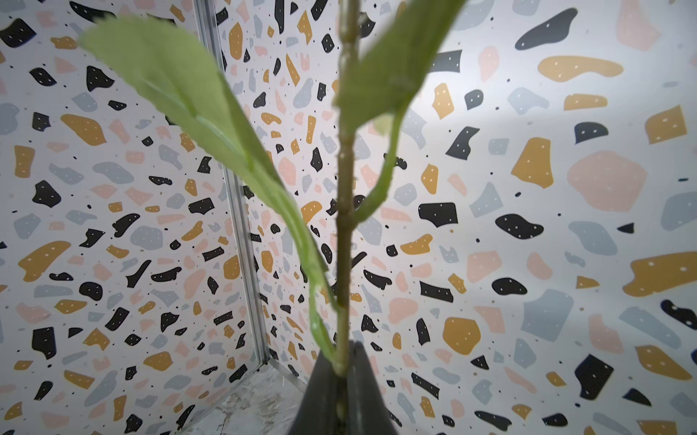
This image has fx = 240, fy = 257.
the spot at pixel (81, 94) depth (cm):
45
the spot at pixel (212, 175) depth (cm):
64
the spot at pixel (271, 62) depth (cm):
51
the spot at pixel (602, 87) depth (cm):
25
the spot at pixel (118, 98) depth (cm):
49
